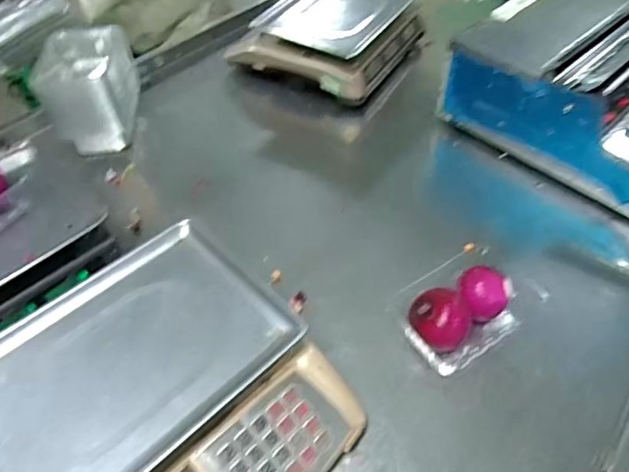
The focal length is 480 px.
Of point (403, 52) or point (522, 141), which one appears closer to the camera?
point (522, 141)

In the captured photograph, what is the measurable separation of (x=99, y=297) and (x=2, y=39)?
1.741 metres

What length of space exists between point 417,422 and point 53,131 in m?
0.754

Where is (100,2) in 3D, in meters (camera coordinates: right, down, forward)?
(-0.815, -0.891, 1.855)

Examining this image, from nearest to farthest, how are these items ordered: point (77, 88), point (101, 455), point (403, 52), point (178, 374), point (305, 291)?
point (101, 455)
point (178, 374)
point (305, 291)
point (77, 88)
point (403, 52)

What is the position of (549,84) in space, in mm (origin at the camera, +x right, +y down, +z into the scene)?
(347, -223, 696)

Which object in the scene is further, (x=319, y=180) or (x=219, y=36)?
(x=219, y=36)

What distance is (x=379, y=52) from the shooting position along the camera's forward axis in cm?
94.5

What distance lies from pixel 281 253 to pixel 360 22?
516mm

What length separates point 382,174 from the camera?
0.858 metres

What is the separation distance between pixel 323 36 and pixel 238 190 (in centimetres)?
35.0

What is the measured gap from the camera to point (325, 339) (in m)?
0.644

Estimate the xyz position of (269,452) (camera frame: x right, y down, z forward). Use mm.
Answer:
(-46, 224, 507)

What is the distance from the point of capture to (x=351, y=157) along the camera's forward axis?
94.1cm

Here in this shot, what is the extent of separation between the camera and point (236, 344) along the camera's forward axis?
0.533 metres

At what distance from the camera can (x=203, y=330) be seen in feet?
1.800

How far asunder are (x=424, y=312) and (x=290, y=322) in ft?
0.551

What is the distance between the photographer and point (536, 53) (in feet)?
2.463

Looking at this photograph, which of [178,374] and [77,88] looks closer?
[178,374]

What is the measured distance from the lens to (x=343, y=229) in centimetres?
76.1

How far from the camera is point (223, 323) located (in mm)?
550

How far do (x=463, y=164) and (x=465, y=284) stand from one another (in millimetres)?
329

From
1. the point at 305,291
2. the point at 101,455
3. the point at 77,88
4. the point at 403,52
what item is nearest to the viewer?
the point at 101,455
